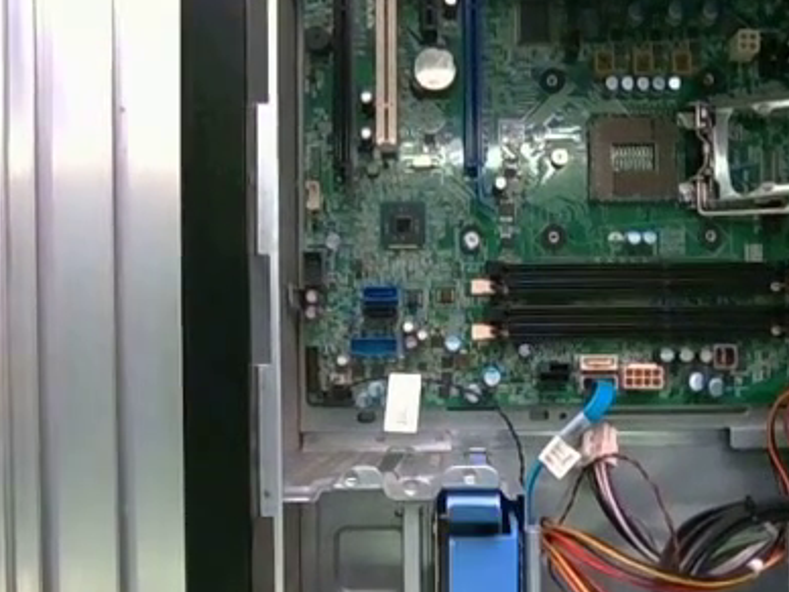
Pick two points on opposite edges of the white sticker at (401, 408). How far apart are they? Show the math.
Physical span ≈ 2.5 cm
Endpoints: (400, 431), (405, 372)
Apparent span = √((405 − 400)² + (431 − 372)²) = 59 px
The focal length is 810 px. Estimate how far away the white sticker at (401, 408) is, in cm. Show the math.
Depth = focal length × physical span / apparent span = 810 × 2.5 / 59 = 34.3 cm
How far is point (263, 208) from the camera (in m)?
0.233
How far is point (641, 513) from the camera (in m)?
0.393
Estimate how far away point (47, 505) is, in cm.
40.4
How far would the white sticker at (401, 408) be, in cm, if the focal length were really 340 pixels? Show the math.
Depth = focal length × physical span / apparent span = 340 × 2.5 / 59 = 14.4 cm
